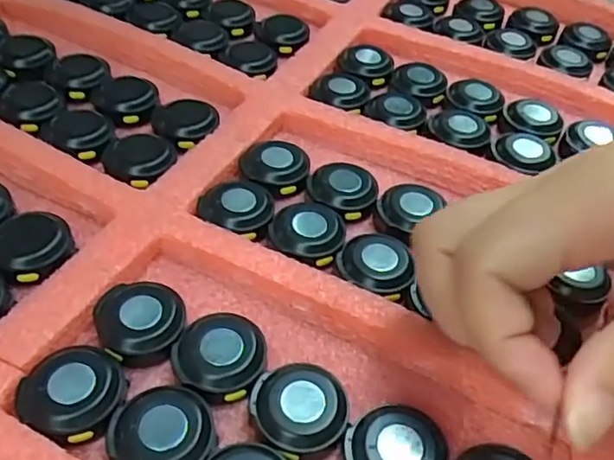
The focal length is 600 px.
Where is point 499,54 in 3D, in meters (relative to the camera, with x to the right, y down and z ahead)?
(0.108, -0.098, 0.337)

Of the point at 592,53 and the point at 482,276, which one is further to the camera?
the point at 592,53

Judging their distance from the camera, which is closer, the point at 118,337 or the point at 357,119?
the point at 118,337

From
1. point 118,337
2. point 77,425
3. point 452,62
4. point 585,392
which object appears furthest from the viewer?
point 452,62

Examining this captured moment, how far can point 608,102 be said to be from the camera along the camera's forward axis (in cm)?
31.7

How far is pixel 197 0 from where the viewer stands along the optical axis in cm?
34.9

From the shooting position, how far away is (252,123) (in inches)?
11.02

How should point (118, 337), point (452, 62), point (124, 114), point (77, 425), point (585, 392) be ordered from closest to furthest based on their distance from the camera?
point (585, 392), point (77, 425), point (118, 337), point (124, 114), point (452, 62)

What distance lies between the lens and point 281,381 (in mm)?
191

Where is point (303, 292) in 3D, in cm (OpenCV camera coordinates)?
(-0.1, 2.3, 21.7)

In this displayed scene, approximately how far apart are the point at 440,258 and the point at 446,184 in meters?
0.103

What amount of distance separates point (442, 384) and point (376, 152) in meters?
0.118

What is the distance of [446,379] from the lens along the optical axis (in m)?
0.204

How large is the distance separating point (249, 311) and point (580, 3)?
0.989ft

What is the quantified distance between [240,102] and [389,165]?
7.9 cm

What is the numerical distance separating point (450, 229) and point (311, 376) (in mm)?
64

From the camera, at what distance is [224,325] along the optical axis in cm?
20.3

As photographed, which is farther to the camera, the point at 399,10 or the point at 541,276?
the point at 399,10

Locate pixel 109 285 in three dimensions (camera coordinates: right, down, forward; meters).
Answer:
(-0.070, 0.020, 0.212)

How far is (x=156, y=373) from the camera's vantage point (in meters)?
0.202

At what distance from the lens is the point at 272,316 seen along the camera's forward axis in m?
0.220

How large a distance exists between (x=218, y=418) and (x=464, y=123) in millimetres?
181

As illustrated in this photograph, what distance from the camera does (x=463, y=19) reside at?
357 mm
